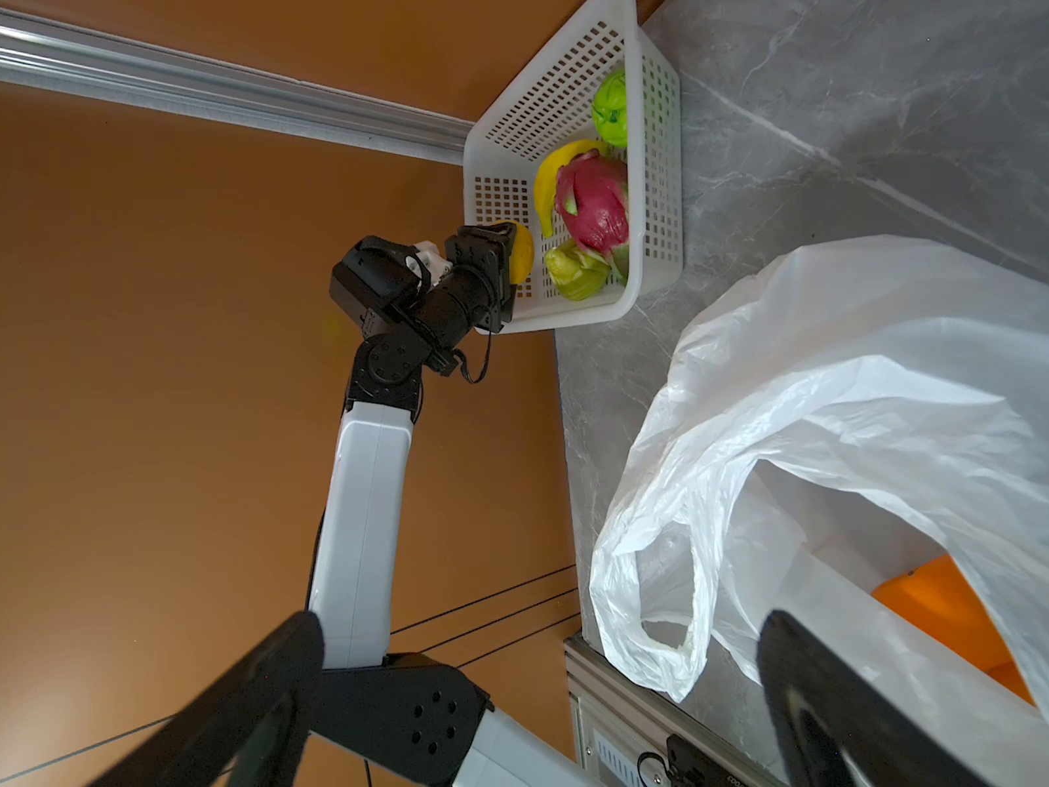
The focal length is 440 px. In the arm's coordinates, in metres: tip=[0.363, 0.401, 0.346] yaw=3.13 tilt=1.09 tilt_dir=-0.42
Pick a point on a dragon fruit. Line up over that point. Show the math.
Dragon fruit: at (589, 203)
Where the gripper would land: (886, 492)
Offset right in the picture ≈ -0.296 m
Offset up in the picture ≈ 0.179 m
Picture right, in the arm's axes = (cos(yaw), sin(yaw)) = (cos(3.13), sin(3.13)) = (-1.000, 0.012)
Picture up, in the arm's axes = (-sin(yaw), cos(yaw)) = (-0.012, -1.000)
Move = offset right · picture right + offset up · picture up = -0.296 · (-1.000, 0.012) + 0.179 · (-0.012, -1.000) = (0.294, -0.183) m
Goal = tip + move = (0.363, 0.401) + (0.294, -0.183) = (0.657, 0.218) m
Length of the move = √(0.294² + (-0.183)²) = 0.346 m
Lined up already (within 0.02 m)? 0.346 ≥ 0.02, so no
